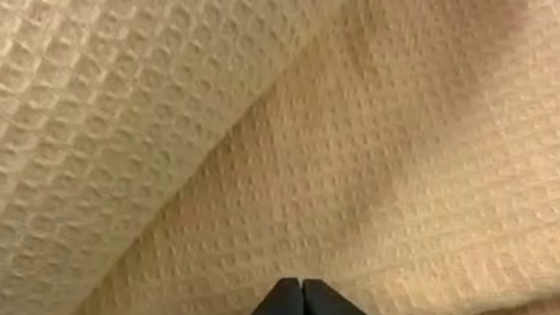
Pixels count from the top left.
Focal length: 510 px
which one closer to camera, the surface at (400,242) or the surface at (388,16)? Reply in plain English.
The surface at (400,242), by the look of it.

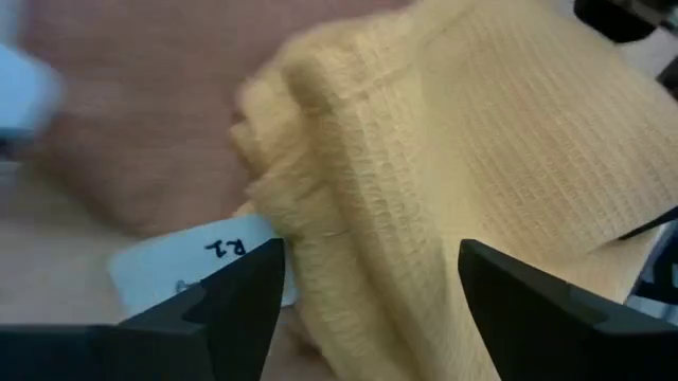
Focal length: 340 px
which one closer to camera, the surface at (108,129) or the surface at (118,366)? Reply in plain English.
The surface at (118,366), by the look of it.

